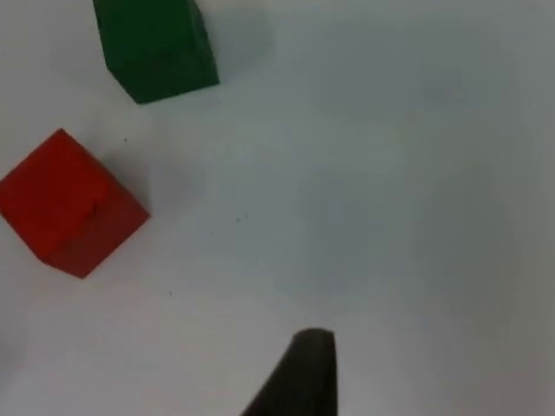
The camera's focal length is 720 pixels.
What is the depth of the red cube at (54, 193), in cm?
37.7
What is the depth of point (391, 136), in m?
0.422
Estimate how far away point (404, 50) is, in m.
0.439
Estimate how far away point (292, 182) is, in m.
0.416
